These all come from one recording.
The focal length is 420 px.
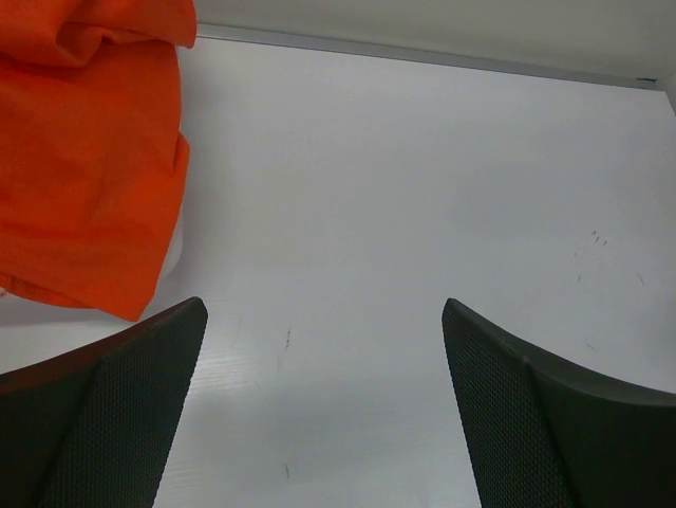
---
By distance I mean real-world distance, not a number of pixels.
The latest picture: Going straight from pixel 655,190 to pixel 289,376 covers 69.2 centimetres.
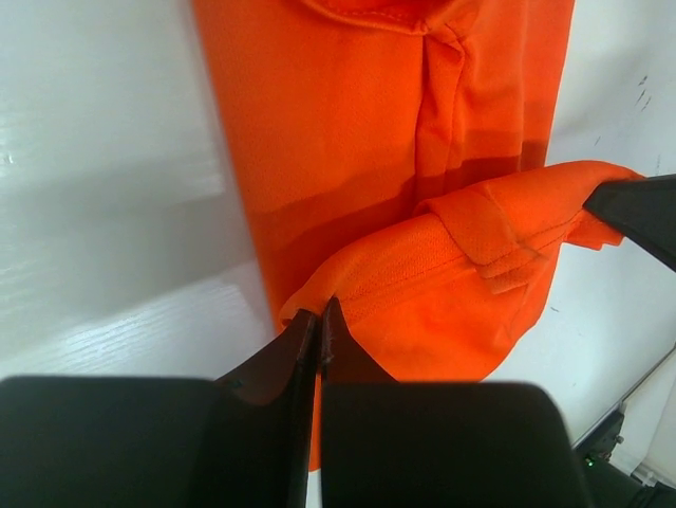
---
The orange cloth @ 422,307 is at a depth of 19.3 centimetres.
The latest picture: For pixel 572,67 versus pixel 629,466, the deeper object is pixel 629,466.
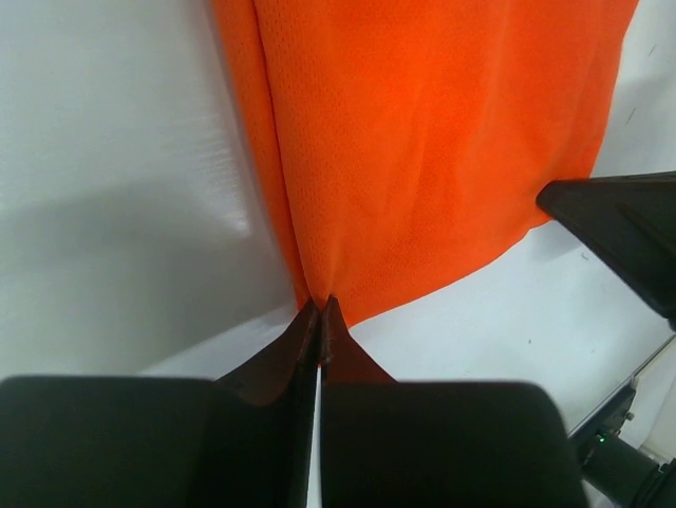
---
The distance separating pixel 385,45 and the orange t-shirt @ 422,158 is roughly 4.4 centimetres.
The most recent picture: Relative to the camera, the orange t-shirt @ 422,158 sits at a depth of 15.6 centimetres.
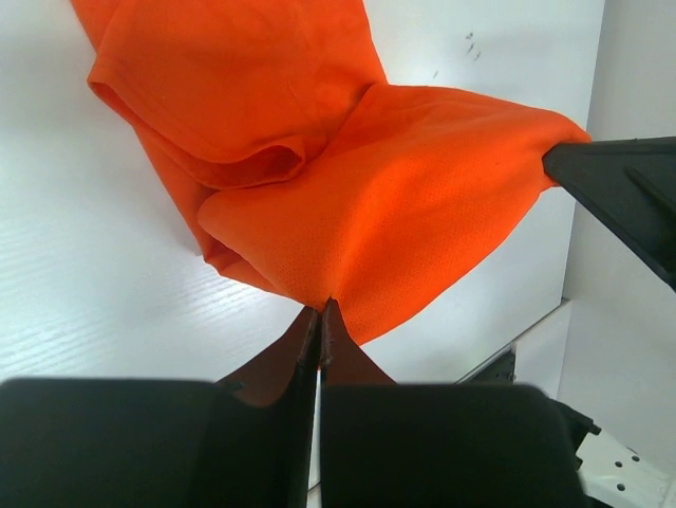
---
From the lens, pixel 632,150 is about 18.8 centimetres away.
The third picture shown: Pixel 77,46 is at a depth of 9.1 centimetres.
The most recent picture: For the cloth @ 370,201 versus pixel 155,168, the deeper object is pixel 155,168.
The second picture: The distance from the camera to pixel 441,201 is 17.3 centimetres.
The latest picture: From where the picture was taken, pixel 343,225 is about 15.4 centimetres away.
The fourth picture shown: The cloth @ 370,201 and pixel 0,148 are 18.4 centimetres apart.
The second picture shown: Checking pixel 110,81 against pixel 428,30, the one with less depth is pixel 110,81.
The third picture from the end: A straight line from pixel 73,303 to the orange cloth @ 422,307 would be 13.9 centimetres long.
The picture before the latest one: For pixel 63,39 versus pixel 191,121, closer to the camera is pixel 63,39.
